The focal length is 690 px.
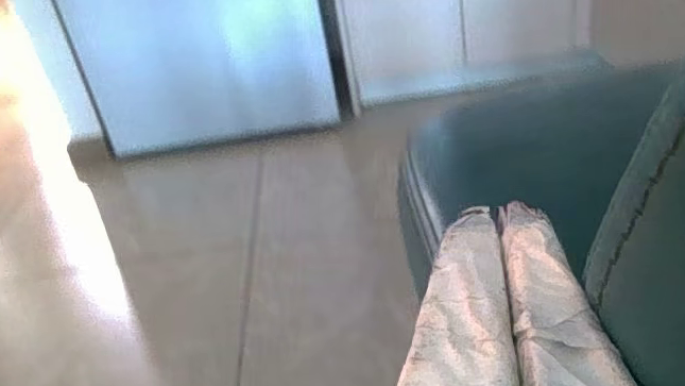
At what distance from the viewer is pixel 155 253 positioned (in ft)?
4.567

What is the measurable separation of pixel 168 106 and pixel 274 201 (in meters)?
0.470

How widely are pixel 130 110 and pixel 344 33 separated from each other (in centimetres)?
56.2

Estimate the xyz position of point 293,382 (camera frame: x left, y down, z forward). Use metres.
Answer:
(0.071, 0.286, 1.035)

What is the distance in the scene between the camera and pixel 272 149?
1.723m

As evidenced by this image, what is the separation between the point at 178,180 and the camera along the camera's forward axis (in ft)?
5.434

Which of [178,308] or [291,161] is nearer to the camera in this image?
[178,308]

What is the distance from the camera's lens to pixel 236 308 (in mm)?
1209

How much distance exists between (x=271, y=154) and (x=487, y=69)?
678 millimetres

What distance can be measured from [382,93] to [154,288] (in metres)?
0.916

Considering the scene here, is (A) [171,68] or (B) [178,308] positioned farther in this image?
(A) [171,68]

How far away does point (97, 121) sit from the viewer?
71.25 inches

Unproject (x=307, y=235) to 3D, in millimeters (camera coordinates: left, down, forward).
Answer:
(63, 85, 1375)

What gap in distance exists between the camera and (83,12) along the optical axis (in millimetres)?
1681

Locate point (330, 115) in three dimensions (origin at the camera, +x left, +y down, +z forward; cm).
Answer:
(2.2, -20.0, 186.0)

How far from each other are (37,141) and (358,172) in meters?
0.919

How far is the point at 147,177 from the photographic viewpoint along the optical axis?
5.541 ft

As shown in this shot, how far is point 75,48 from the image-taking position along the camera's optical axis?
1.713 m

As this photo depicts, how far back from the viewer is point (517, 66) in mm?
1795

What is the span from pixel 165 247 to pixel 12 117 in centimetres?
96.9
